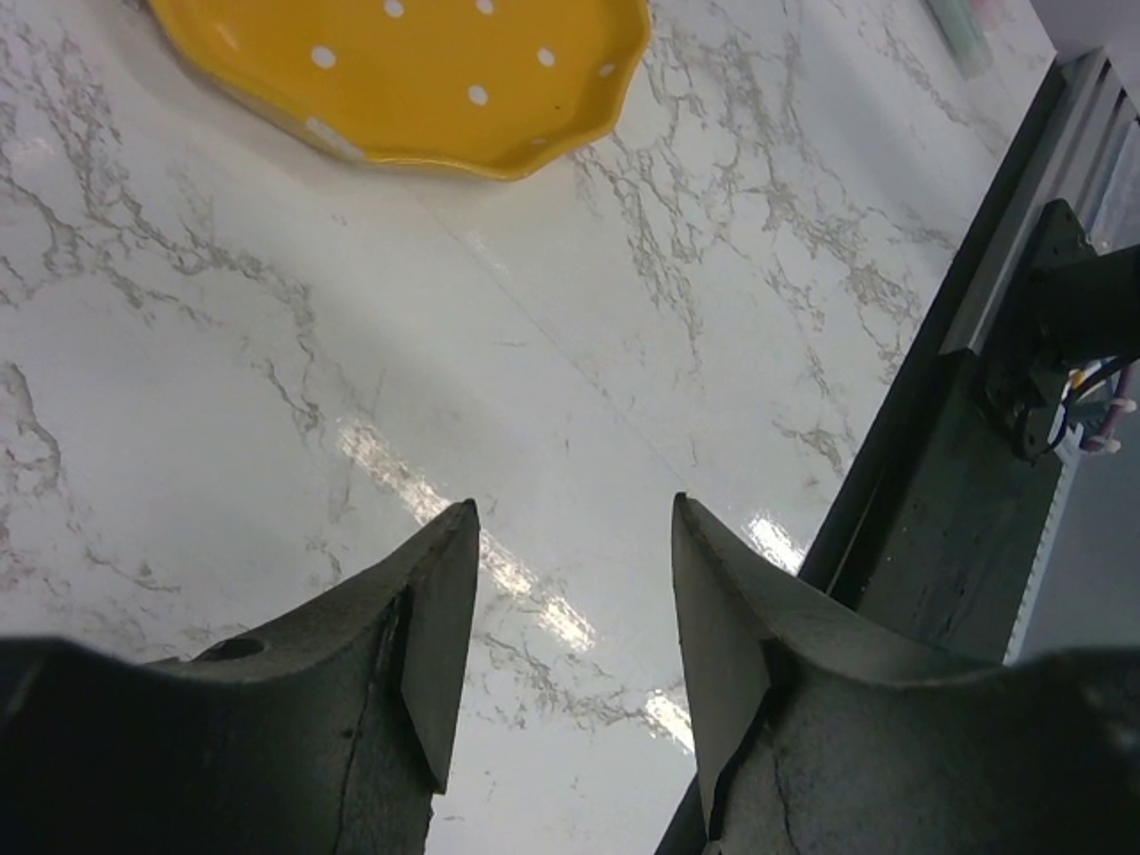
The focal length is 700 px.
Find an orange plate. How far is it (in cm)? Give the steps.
Pixel: (488, 88)
Endpoints: (228, 89), (626, 89)
Apparent span = 626 − 228 = 398 px
True span ≈ 13.9 cm
Distance = focal length × true span / apparent span = 700 × 13.9 / 398 = 24.4 cm
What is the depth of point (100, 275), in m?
0.191
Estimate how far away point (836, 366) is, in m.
0.349
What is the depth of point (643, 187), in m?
0.298
